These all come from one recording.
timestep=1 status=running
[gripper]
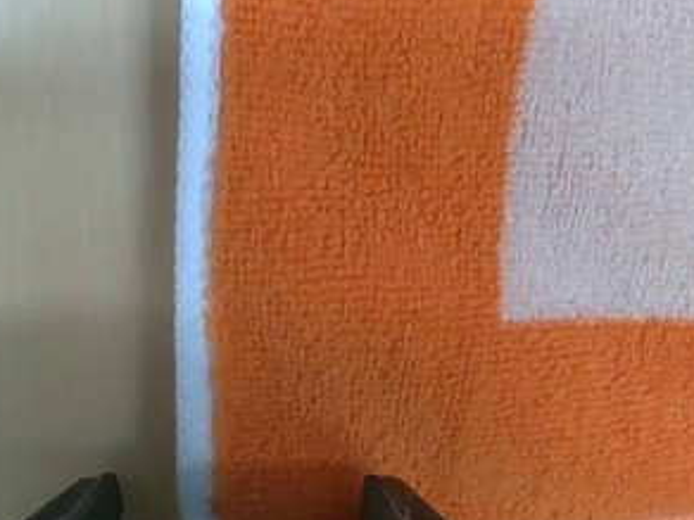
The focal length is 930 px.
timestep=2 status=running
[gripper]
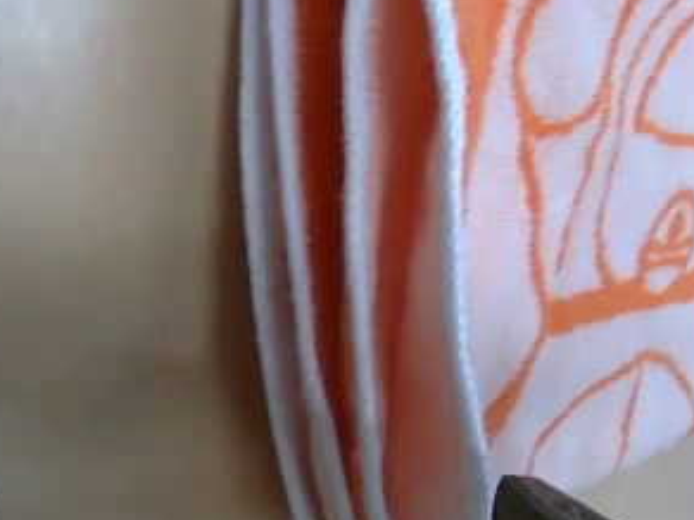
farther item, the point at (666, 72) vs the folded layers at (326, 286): The point at (666, 72)
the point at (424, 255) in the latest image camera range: 16 cm
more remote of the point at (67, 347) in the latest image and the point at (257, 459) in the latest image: The point at (257, 459) in the latest image
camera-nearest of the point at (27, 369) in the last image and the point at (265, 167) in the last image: The point at (27, 369) in the last image
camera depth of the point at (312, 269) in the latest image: 17 cm
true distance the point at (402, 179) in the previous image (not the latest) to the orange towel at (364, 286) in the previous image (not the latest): 2 cm
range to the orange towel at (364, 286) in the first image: 15 cm
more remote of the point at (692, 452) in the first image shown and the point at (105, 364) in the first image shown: The point at (692, 452) in the first image shown
